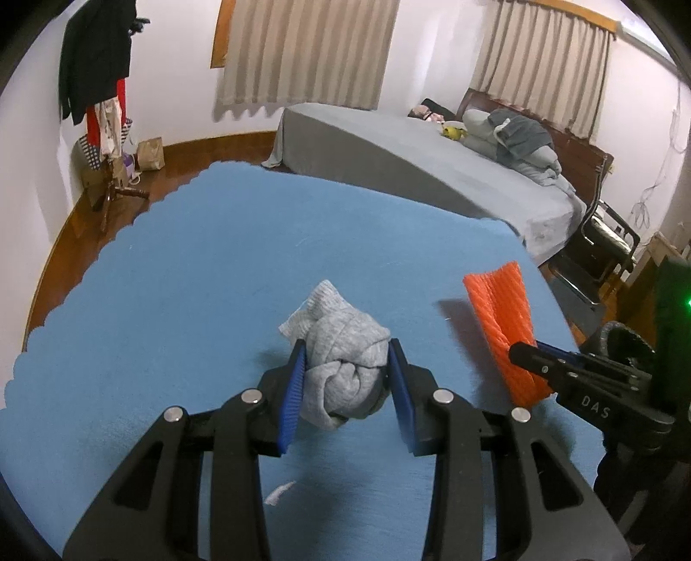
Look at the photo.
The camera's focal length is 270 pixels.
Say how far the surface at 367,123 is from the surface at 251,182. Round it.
46 inches

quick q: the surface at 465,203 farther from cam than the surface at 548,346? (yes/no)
yes

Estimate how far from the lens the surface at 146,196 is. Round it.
49 inches

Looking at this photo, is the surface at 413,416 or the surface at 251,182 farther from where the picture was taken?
the surface at 251,182

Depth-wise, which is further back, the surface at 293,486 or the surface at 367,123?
the surface at 367,123

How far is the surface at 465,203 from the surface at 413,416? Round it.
32 inches

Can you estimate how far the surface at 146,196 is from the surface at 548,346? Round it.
74 inches

